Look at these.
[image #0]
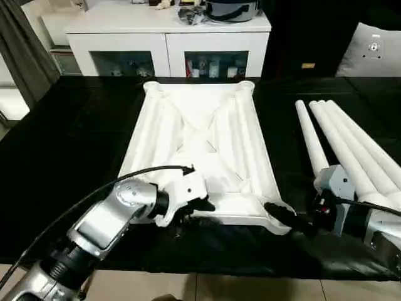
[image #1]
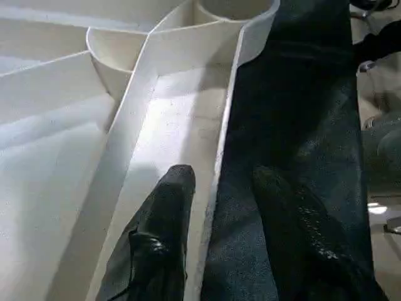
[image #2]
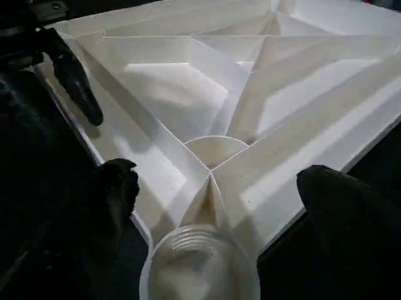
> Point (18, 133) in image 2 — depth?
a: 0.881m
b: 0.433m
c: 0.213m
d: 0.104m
c
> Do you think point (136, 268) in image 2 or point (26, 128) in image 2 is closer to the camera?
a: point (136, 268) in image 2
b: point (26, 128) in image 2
a
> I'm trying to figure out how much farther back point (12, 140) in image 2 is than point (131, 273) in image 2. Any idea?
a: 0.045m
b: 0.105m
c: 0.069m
c
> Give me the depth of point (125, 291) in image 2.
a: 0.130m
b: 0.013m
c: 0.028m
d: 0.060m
a
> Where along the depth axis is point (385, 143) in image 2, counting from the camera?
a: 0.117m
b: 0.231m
b
